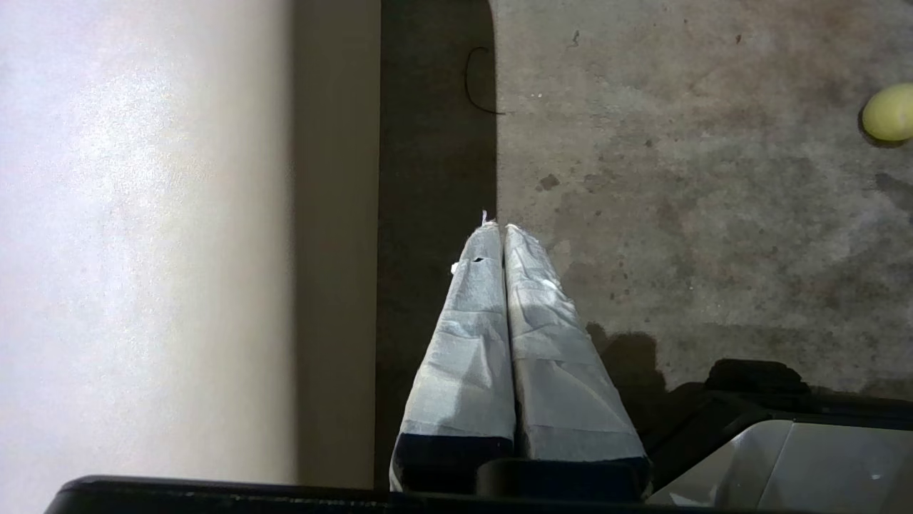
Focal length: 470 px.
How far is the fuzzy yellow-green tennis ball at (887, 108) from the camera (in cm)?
56.0
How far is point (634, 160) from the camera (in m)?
0.60
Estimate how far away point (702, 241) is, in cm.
60.1
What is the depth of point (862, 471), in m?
0.35
